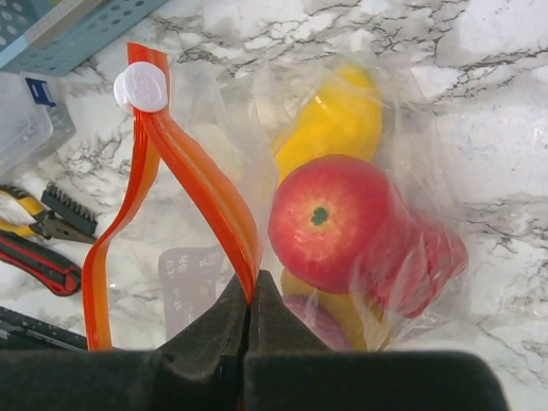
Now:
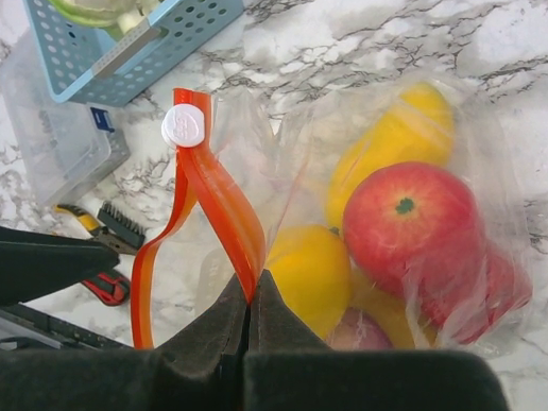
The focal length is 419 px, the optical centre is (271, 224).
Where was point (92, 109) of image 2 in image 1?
[28, 80]
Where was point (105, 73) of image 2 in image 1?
[42, 41]
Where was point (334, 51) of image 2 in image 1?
[305, 28]
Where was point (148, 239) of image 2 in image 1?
[100, 225]
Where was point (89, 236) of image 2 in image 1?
[33, 221]
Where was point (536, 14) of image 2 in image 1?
[522, 2]
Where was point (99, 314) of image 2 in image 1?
[49, 304]
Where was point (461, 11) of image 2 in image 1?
out of view
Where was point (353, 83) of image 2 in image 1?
[324, 65]
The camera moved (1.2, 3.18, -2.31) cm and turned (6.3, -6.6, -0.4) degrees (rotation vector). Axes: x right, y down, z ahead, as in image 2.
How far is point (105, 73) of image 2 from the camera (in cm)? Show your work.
Match in image 1: (42, 41)
Lens distortion: small
With the camera's turn undone = (42, 41) rotated by (-6.3, 6.6, 0.4) degrees = (110, 100)
Disparity in y = 100 - 73 = 27 px
Pixels from centre = 100 - 224 = -124 px
Depth = (focal length × move down - pixels from centre × move ahead) / disparity = (419 × 3.18 - (-124) × (-2.31)) / 27 = (1332.42 - 286.44) / 27 = 1045.98 / 27 = 38.7 cm
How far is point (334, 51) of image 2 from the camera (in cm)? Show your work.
Match in image 1: (305, 28)
Lens distortion: small
With the camera's turn undone = (305, 28) rotated by (-6.3, 6.6, 0.4) degrees = (353, 79)
Disparity in y = 79 - 51 = 28 px
Pixels from centre = 79 - 224 = -145 px
Depth = (focal length × move down - pixels from centre × move ahead) / disparity = (419 × 3.18 - (-145) × (-2.31)) / 28 = (1332.42 - 334.95) / 28 = 997.47 / 28 = 35.6 cm
